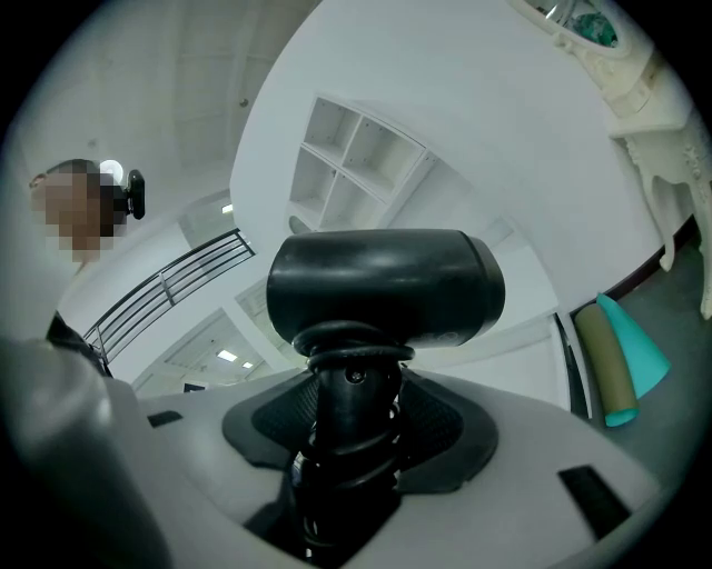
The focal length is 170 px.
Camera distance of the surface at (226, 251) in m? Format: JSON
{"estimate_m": 2.51}
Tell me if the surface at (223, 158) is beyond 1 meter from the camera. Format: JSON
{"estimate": true}
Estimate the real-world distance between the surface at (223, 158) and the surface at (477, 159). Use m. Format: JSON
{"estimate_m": 4.82}
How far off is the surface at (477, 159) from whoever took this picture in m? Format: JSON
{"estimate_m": 0.44}
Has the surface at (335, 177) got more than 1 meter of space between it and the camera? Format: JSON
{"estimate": false}
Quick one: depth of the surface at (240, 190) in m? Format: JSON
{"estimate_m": 1.92}
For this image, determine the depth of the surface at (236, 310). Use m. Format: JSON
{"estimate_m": 1.98}
